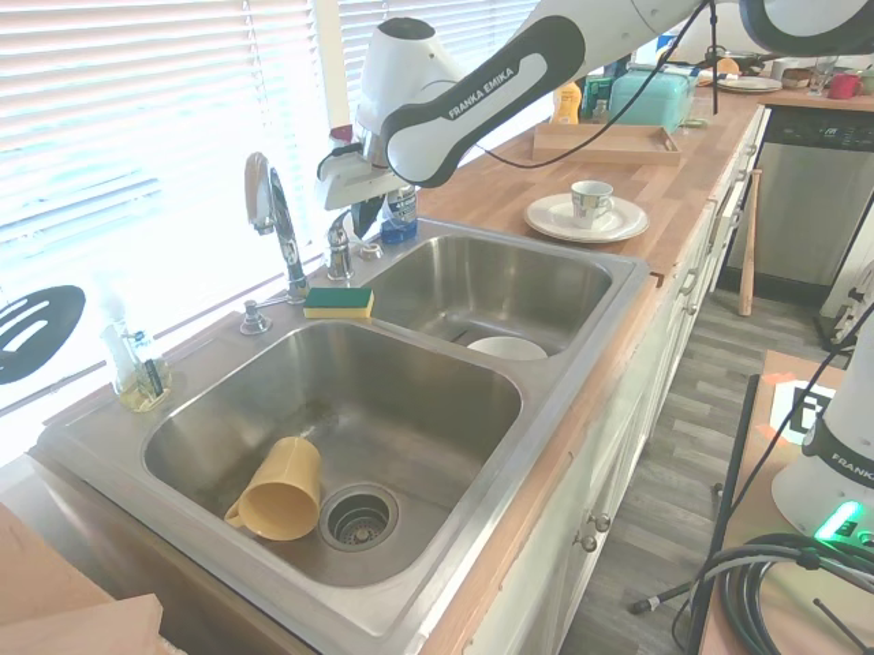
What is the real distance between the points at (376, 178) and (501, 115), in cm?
27.9
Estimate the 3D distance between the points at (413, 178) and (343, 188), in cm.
16.7
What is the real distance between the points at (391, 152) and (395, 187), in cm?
21.9
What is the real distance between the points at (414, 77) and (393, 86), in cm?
2.8
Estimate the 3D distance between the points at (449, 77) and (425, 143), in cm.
11.8
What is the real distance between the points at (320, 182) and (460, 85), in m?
0.268
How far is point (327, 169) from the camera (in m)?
0.734
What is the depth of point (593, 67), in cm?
54.5
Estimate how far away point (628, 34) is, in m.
0.521
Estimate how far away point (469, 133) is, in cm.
58.7
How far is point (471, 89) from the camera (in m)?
0.559
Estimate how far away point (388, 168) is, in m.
0.776
